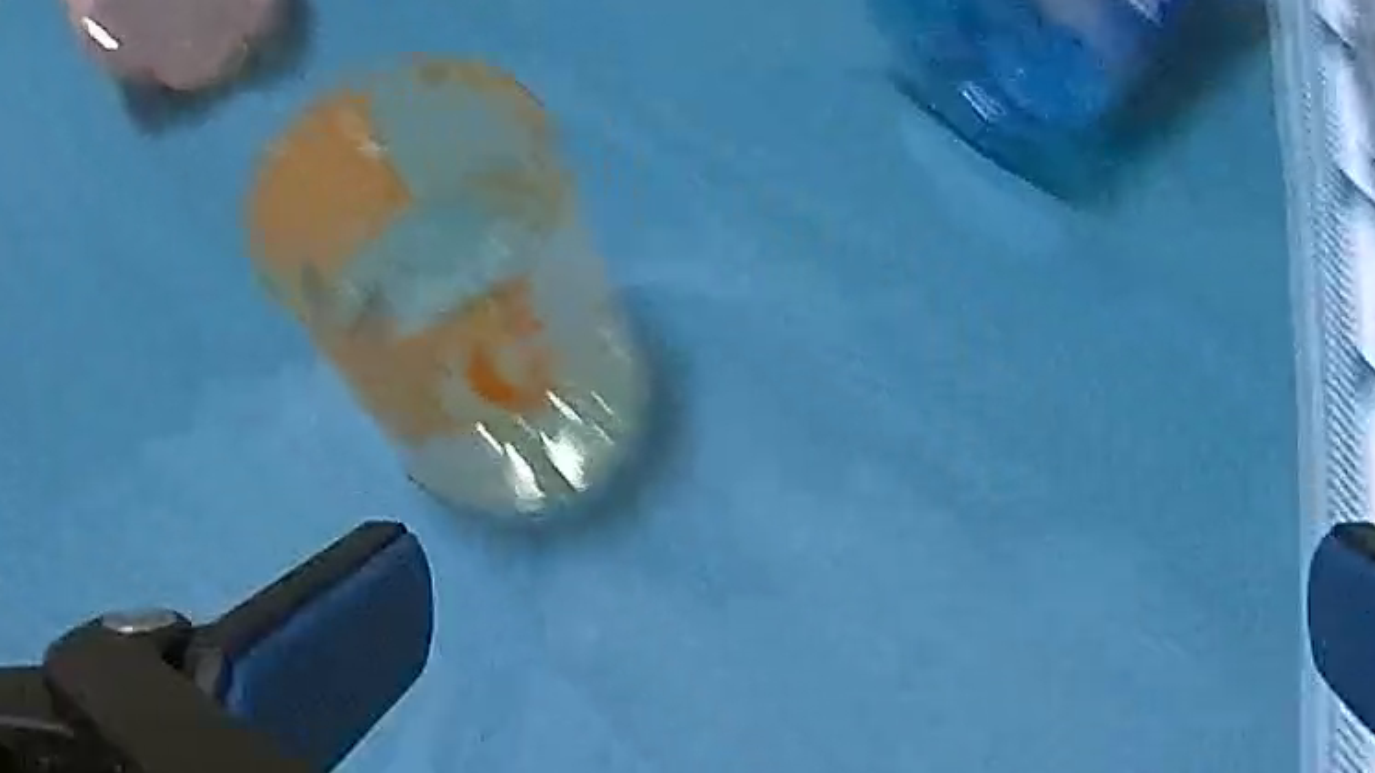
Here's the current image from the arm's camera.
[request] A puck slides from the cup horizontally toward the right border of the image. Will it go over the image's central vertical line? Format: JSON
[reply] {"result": "yes"}
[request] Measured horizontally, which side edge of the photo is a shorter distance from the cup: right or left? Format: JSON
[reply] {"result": "left"}
